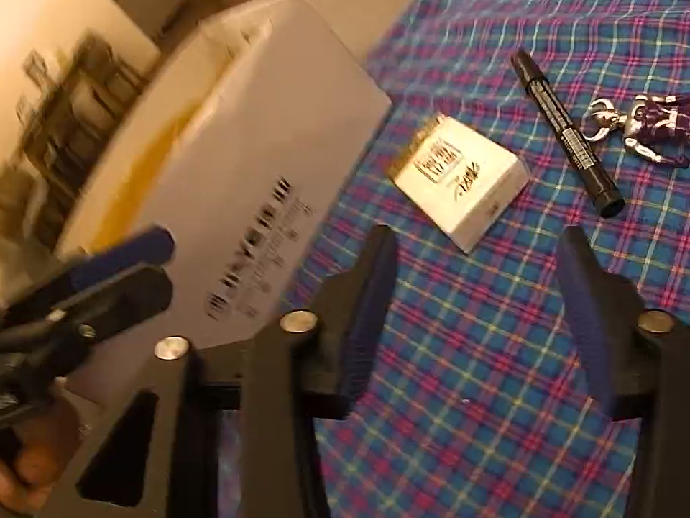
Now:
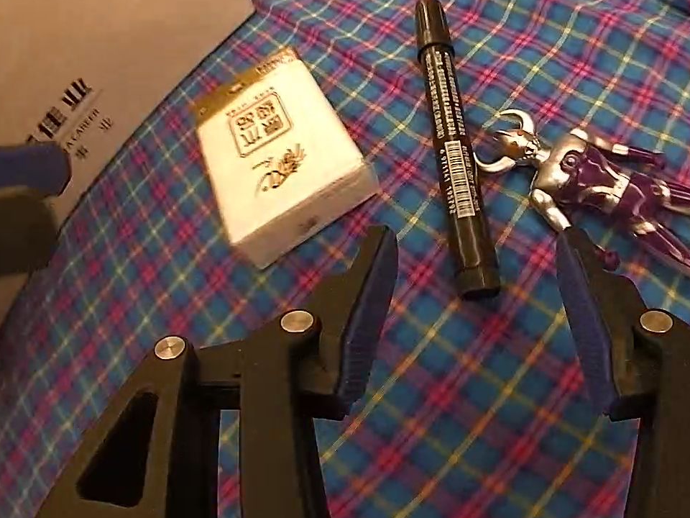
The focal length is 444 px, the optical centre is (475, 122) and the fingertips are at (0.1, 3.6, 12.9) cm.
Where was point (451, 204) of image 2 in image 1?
[577, 165]
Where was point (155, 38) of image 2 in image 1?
[327, 140]
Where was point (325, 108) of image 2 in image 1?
[481, 137]
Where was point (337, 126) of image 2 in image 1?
[493, 144]
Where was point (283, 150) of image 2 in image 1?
[464, 169]
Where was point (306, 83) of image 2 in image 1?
[461, 127]
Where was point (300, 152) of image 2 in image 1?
[475, 165]
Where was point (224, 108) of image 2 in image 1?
[410, 162]
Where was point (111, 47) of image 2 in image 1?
[299, 152]
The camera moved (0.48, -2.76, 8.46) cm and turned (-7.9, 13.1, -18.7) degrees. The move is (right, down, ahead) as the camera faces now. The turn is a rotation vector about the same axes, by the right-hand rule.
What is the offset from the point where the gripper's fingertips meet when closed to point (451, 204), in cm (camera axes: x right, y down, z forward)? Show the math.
In image 1: (577, 165)
Lens distortion: small
Corrected for the turn = (577, 165) rotated by (7.9, -13.1, 18.7) degrees = (466, 117)
Parallax in y = 117 − 204 = -87 px
Pixels from centre = 117 − 122 = -5 px
Depth = (focal length × move down − pixels from centre × move ahead) / parallax = (444 × (-2.76) − (-5) × 8.46) / (-87) = (-1225.44 − (-42.3)) / (-87) = -1183.14 / (-87) = 13.6 cm
Right of the camera = (x − centre x) × depth / focal length = (451 − 475) × 13.6 / 444 = -0.7 cm
Down from the camera = (y − centre y) × depth / focal length = (204 − 122) × 13.6 / 444 = 2.5 cm
Offset = (right, down, depth) − fingertips = (-0.7, 2.5, 13.6) − (0.1, 3.6, 12.9) = (-0.8, -1.1, 0.7) cm
Between the fingers? maybe
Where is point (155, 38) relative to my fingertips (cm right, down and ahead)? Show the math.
In image 1: (327, 140)
Lens distortion: too large to triangulate
Depth by eye ≈ 17.5 cm
Right of the camera ≈ -15.9 cm
Down from the camera ≈ -4.2 cm
Offset = (right, down, depth) − fingertips = (-15.9, -4.2, 17.5) − (0.1, 3.6, 12.9) = (-16.0, -7.8, 4.6) cm
Between the fingers? no
